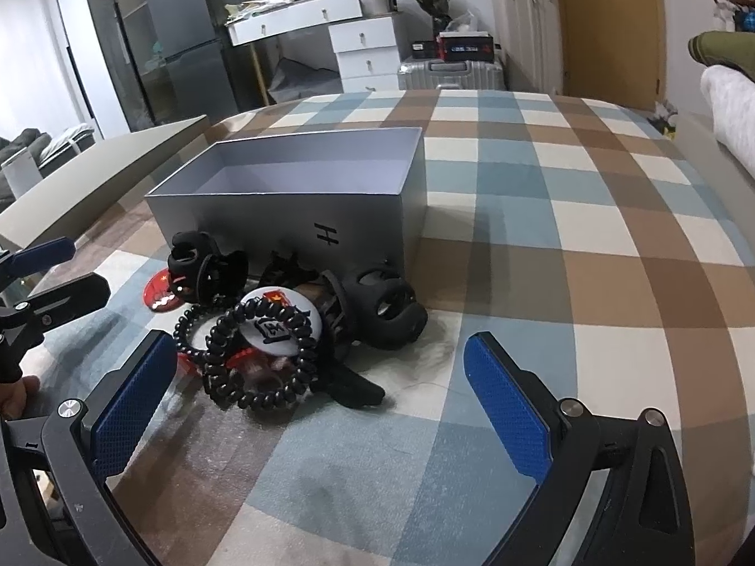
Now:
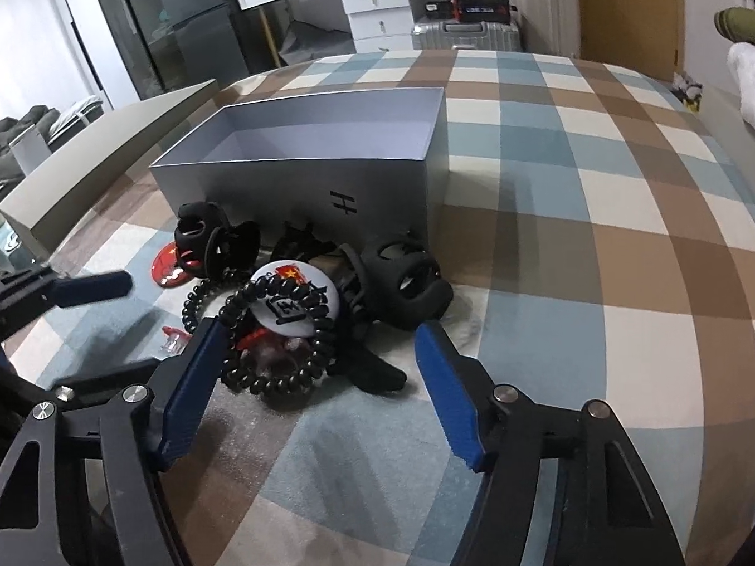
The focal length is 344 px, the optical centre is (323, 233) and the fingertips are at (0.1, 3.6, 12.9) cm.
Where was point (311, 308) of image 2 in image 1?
[296, 329]
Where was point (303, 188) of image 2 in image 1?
[289, 220]
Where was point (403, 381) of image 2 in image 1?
[381, 396]
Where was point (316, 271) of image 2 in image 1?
[300, 297]
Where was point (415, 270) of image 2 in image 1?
[392, 295]
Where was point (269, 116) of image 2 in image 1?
[258, 153]
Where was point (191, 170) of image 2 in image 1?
[185, 201]
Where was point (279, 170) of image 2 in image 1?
[267, 203]
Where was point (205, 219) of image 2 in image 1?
[198, 248]
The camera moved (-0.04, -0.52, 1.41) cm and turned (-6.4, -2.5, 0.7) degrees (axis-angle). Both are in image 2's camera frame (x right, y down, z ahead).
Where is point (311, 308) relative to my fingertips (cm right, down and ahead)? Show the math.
Match in image 1: (296, 329)
Lens distortion: small
Without the rotation = (296, 329) rotated by (6.4, 2.5, -0.7) degrees = (312, 289)
Shift in y = 289 - 308 = -19 px
Pixels from centre = 289 - 233 = 56 px
Depth = (focal length * move down - pixels from centre * move ahead) / shift = (344 * (-0.52) - 56 * 1.41) / (-19) = (-178.88 - 78.96) / (-19) = -257.84 / (-19) = 13.6 cm
Right of the camera = (x - centre x) * depth / focal length = (311 - 323) * 13.6 / 344 = -0.5 cm
Down from the camera = (y - centre y) * depth / focal length = (308 - 233) * 13.6 / 344 = 3.0 cm
Offset = (right, down, depth) - fingertips = (-0.5, 3.0, 13.6) - (0.1, 3.6, 12.9) = (-0.6, -0.6, 0.7) cm
Would closing now pinch that exact spot? maybe
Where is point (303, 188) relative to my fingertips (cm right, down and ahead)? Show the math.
Match in image 1: (289, 220)
Lens distortion: small
Without the rotation = (289, 220) rotated by (6.4, 2.5, -0.7) degrees = (303, 182)
Shift in y = 182 - 188 = -6 px, too small to triangulate
Depth ~ 17.2 cm
Right of the camera = (x - centre x) * depth / focal length = (303 - 323) * 17.2 / 344 = -1.0 cm
Down from the camera = (y - centre y) * depth / focal length = (188 - 233) * 17.2 / 344 = -2.2 cm
Offset = (right, down, depth) - fingertips = (-1.0, -2.2, 17.2) - (0.1, 3.6, 12.9) = (-1.1, -5.8, 4.3) cm
Would closing now pinch that exact spot? no
